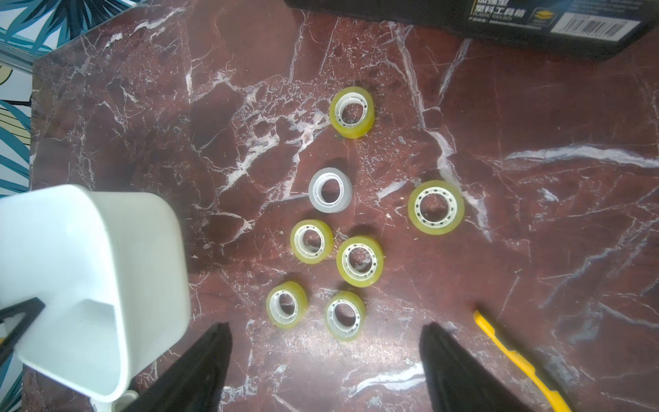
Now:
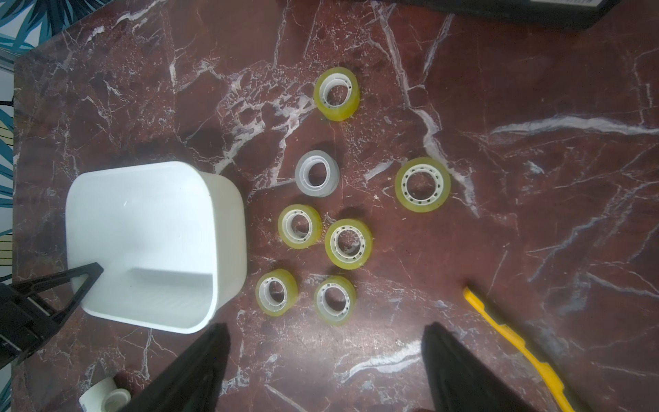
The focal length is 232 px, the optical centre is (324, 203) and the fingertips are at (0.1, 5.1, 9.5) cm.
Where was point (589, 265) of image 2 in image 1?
[602, 295]
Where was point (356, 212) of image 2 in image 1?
[368, 229]
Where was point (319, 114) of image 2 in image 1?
[334, 131]
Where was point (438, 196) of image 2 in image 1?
[451, 219]
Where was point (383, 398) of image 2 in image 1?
out of view
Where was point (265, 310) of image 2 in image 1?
[275, 322]
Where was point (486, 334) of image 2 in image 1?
[495, 358]
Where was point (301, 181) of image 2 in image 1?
[314, 197]
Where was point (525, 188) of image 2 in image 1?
[539, 215]
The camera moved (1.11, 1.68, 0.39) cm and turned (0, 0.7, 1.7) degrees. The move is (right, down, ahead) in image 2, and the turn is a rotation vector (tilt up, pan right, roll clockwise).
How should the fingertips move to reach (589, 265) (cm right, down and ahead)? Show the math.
Same point in image 1: (602, 295)
Lens distortion: small, but non-square pixels can throw off triangulation
Depth by eye ≈ 18.8 cm
Right of the camera ≈ 21.6 cm
Down from the camera ≈ 4.7 cm
Offset = (right, down, depth) − fingertips = (21.6, 4.7, 18.8) − (0.1, 5.1, 9.5) = (21.5, -0.4, 9.3) cm
Between the fingers? no
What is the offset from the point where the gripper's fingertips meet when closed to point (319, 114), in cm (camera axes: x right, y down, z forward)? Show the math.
Same point in image 1: (334, 131)
Lens distortion: small, but non-square pixels can throw off triangulation
Depth by eye ≈ 27.0 cm
Right of the camera ≈ -0.5 cm
Down from the camera ≈ -9.6 cm
Offset = (right, down, depth) − fingertips = (-0.5, -9.6, 27.0) − (0.1, 5.1, 9.5) = (-0.6, -14.7, 17.5) cm
Between the fingers? no
